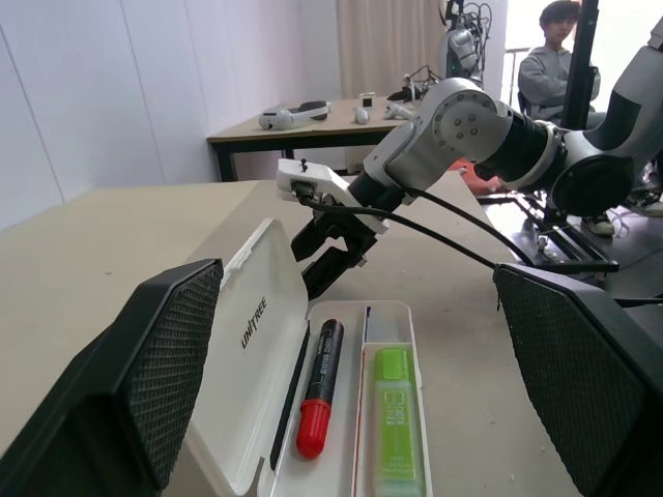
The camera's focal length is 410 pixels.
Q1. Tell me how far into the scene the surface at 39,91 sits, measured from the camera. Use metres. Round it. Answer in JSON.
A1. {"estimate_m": 0.73}

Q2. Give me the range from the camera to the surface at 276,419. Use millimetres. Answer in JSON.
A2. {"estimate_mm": 253}

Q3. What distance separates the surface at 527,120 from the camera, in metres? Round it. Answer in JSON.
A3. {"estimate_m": 0.34}

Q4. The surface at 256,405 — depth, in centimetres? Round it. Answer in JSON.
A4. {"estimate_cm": 25}

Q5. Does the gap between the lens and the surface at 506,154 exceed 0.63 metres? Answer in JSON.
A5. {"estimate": false}

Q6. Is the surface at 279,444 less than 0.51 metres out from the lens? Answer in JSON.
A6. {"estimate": true}

